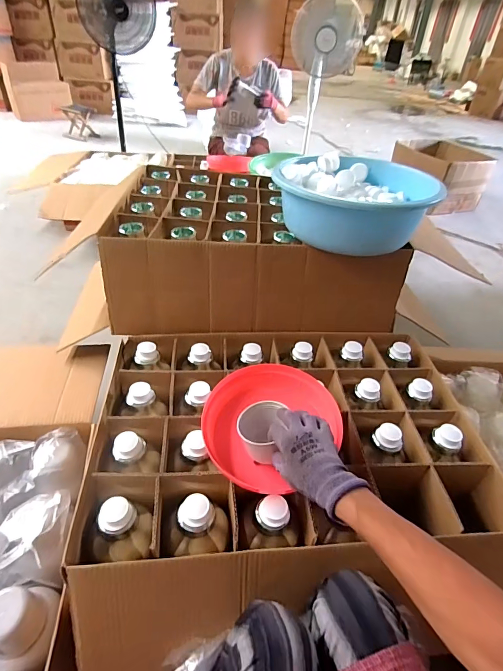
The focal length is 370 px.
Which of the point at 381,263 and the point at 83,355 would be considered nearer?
the point at 381,263

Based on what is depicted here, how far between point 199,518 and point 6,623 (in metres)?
0.36

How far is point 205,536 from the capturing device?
56.8 centimetres

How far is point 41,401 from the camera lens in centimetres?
86.9

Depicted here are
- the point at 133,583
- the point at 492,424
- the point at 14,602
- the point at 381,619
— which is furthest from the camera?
the point at 492,424

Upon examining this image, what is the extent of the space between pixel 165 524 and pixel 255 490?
150 mm

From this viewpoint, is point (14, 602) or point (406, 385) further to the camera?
point (406, 385)

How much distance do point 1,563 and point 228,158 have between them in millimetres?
1780

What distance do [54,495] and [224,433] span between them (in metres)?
0.34

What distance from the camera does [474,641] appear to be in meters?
0.30

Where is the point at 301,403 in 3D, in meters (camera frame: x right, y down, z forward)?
(0.089, 0.121, 0.668)

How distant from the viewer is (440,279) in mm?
2095

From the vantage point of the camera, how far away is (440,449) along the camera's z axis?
0.70 m

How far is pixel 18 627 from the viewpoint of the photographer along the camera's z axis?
57.7 cm

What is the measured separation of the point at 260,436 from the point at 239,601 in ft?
0.75

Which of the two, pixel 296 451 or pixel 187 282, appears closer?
pixel 296 451

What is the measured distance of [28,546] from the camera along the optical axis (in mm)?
642

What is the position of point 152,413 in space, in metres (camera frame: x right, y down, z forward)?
(-0.194, 0.153, 0.735)

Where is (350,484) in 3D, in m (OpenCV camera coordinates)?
(0.115, 0.174, 0.437)

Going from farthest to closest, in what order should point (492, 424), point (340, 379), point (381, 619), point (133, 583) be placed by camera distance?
point (492, 424) → point (340, 379) → point (133, 583) → point (381, 619)

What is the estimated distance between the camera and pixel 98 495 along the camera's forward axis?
58.2 cm

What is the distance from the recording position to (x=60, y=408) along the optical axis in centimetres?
86.0

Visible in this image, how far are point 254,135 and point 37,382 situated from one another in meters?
2.12
